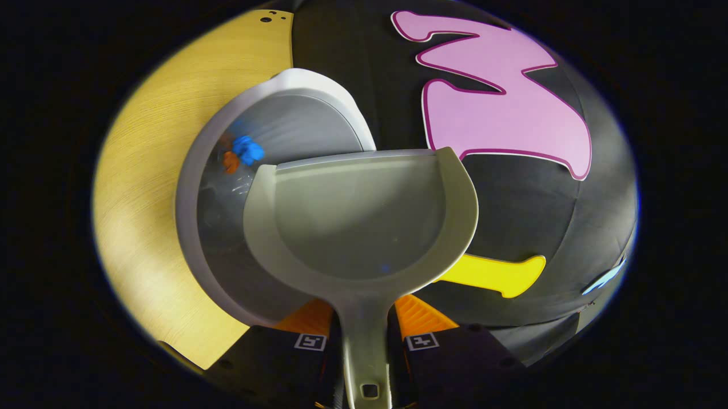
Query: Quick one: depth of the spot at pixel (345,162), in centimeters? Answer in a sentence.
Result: Looking through the camera, the spot at pixel (345,162) is about 17.7 cm away.
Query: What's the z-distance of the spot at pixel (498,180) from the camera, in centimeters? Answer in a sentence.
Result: The estimated depth of the spot at pixel (498,180) from the camera is 23.4 cm.
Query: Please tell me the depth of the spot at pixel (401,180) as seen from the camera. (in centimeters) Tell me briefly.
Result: The depth of the spot at pixel (401,180) is 17.4 cm.
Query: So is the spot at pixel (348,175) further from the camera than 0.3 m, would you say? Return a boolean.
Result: False
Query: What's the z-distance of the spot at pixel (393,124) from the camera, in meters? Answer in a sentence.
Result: Seen from the camera, the spot at pixel (393,124) lies at a depth of 0.291 m.
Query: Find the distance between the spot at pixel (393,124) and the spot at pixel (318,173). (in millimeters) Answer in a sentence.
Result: The distance of the spot at pixel (393,124) from the spot at pixel (318,173) is about 195 mm.
